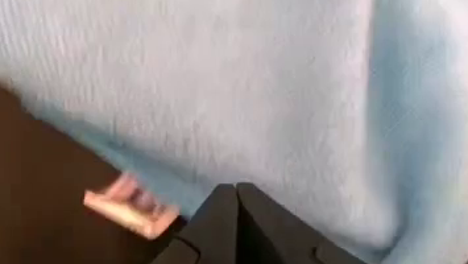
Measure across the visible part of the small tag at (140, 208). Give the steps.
Actual size ~ 2.3 cm
Edge pixels: (106, 188), (169, 225)
Size in pixels = sqrt((169 - 106)**2 + (225 - 188)**2) = 73 px
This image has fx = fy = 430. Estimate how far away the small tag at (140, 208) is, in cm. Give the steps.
Distance = focal length * actual size / size in pixels = 430 * 2.3 / 73 = 13.5 cm
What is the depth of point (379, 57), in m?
0.135
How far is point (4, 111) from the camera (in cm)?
13.4
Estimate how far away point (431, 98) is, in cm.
13.1
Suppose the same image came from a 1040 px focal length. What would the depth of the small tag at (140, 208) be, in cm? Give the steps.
Distance = focal length * actual size / size in pixels = 1040 * 2.3 / 73 = 32.8 cm
